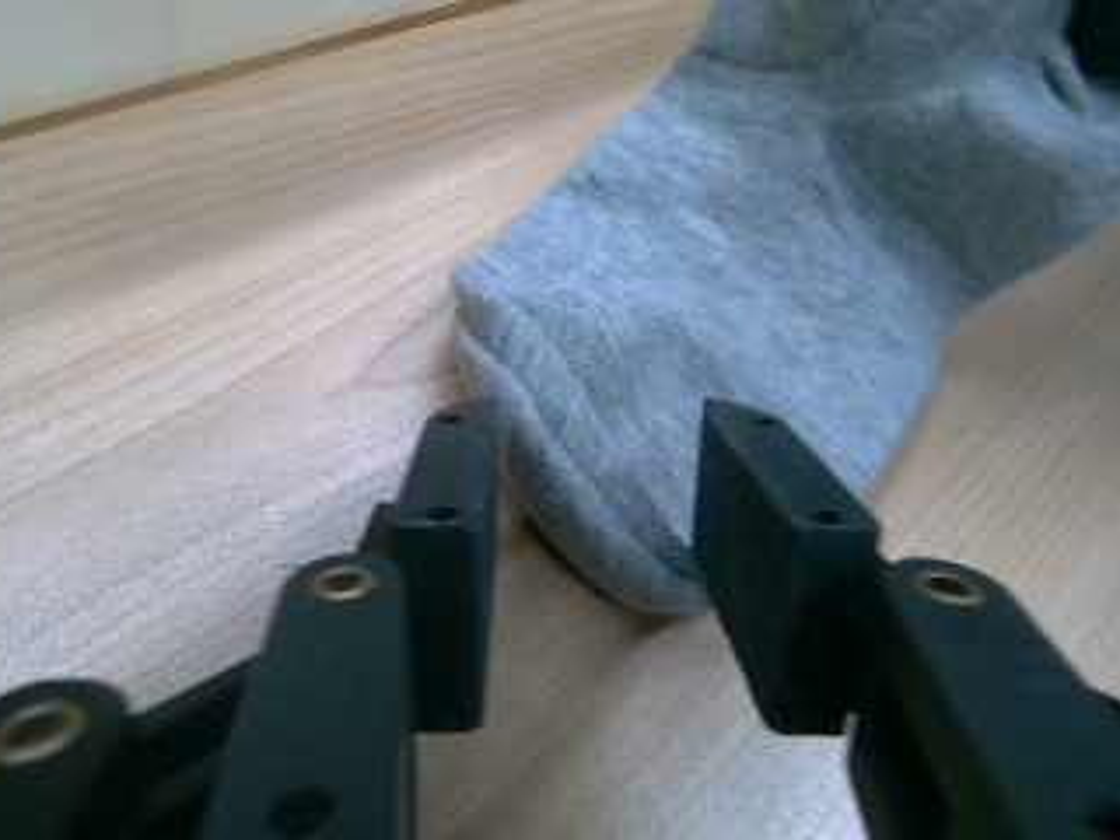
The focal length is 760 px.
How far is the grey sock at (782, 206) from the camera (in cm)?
16.1
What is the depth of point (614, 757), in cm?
10.3
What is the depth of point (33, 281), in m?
0.123
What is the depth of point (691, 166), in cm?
15.5
